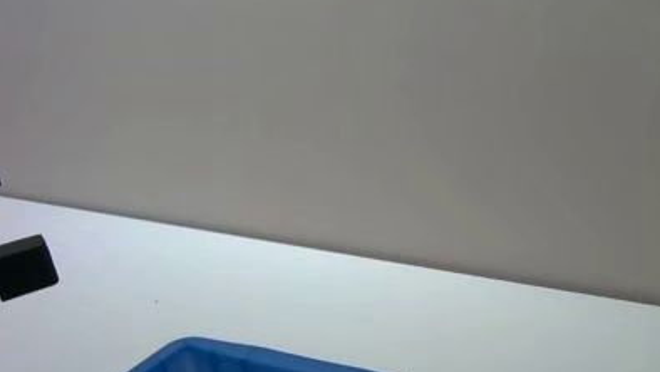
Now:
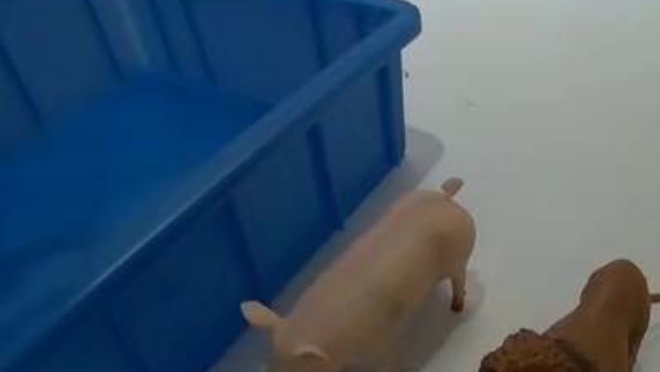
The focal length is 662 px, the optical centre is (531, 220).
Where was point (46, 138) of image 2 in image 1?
out of view
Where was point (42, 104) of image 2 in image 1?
out of view
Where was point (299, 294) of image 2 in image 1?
out of view
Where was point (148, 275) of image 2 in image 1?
out of view
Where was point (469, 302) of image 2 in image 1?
out of view
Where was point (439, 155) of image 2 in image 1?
out of view
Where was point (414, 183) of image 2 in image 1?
out of view
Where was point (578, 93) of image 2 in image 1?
out of view
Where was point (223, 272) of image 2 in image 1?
out of view
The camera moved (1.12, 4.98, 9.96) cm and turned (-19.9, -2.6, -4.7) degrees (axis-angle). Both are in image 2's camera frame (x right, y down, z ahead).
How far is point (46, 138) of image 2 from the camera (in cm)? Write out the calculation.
In image 1: out of view, so can't triangulate
Depth ≈ 30.1 cm
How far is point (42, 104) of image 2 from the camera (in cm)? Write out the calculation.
In image 1: out of view, so can't triangulate
Depth ≈ 30.2 cm
